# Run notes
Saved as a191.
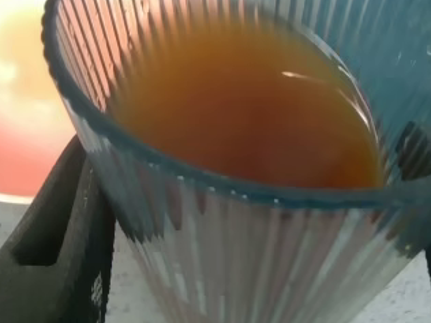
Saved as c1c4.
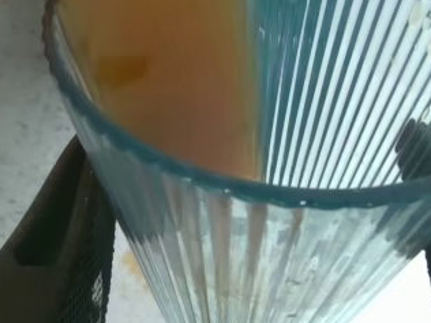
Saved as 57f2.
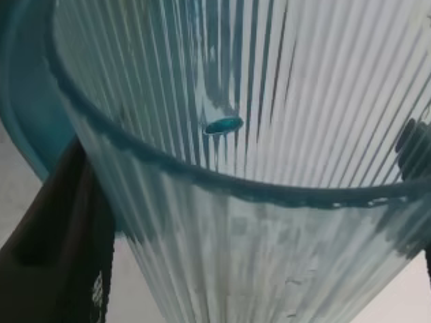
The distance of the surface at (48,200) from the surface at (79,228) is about 1.0 cm.
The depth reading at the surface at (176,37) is 12.6 cm.
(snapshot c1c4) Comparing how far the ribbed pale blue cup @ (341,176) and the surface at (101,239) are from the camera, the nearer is the surface at (101,239).
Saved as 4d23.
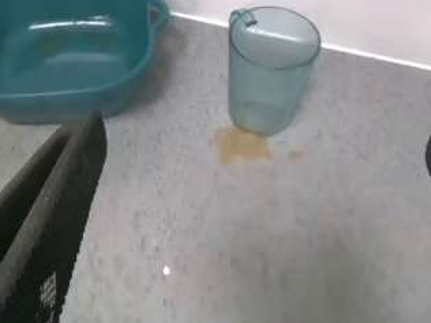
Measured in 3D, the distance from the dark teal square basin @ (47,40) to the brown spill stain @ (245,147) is 27.6 cm.
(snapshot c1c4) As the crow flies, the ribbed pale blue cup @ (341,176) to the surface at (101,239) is 8.3 cm.
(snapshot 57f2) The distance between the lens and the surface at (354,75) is 12.9 cm.
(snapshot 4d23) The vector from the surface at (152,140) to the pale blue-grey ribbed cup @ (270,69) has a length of 15.2 cm.
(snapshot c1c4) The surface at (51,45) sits 7.5 cm from the camera.
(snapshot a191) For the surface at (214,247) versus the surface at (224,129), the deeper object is the surface at (224,129).
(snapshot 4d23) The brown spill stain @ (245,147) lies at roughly 46.2 cm from the camera.
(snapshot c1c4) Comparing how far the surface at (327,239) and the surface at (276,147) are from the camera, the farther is the surface at (276,147).
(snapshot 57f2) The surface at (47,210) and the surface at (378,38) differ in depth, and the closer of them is the surface at (47,210).
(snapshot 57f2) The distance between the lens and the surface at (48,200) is 9.0 cm.
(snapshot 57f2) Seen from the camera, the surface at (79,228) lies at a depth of 8.6 cm.
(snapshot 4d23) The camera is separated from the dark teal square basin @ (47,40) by 53.2 cm.
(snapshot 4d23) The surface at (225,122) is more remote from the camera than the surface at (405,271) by 8.7 cm.
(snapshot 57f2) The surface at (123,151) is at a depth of 6.4 cm.
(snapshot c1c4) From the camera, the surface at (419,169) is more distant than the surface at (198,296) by 2.1 cm.
